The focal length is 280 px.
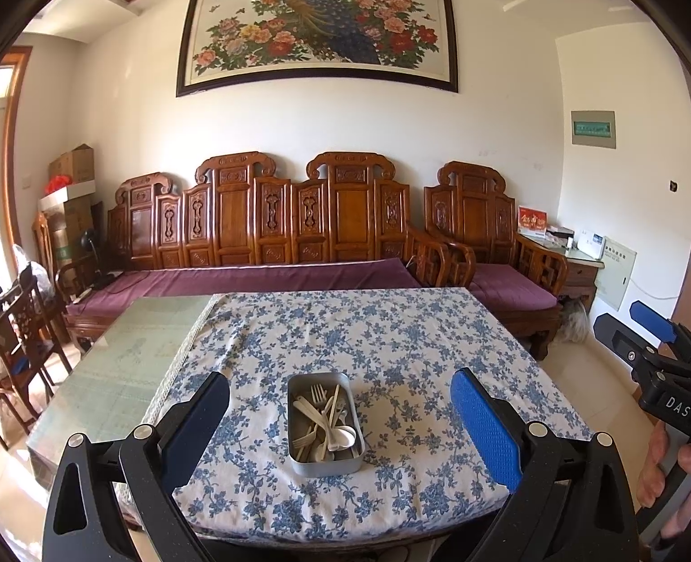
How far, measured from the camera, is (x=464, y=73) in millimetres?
1352

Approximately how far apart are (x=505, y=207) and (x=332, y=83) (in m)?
1.399

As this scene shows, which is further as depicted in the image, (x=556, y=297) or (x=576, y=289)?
(x=576, y=289)

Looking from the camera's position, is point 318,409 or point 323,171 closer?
point 318,409

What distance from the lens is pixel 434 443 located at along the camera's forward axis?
0.433 meters

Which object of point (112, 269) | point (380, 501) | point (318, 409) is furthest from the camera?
point (112, 269)

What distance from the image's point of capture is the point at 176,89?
1234 millimetres

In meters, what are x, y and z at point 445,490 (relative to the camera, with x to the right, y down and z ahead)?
(0.168, 0.343, 0.339)

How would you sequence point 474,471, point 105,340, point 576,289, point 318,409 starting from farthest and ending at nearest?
1. point 576,289
2. point 105,340
3. point 318,409
4. point 474,471

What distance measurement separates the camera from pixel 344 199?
1583mm

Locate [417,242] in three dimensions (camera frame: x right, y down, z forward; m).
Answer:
(0.388, -0.209, 1.441)

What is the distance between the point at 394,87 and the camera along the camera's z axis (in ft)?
4.591

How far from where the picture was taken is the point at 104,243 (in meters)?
1.432

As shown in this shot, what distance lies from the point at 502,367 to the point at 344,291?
603 millimetres

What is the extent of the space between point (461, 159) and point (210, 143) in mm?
1615

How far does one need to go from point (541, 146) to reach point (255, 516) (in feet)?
8.232

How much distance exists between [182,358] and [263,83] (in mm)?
1586

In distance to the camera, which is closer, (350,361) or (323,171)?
(350,361)

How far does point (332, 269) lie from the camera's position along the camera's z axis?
4.975 feet

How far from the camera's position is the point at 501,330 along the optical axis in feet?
2.563

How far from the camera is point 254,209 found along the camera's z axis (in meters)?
1.549

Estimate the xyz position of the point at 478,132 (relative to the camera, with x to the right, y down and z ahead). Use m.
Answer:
(0.894, -1.015, 1.519)

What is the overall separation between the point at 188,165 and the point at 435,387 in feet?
5.926
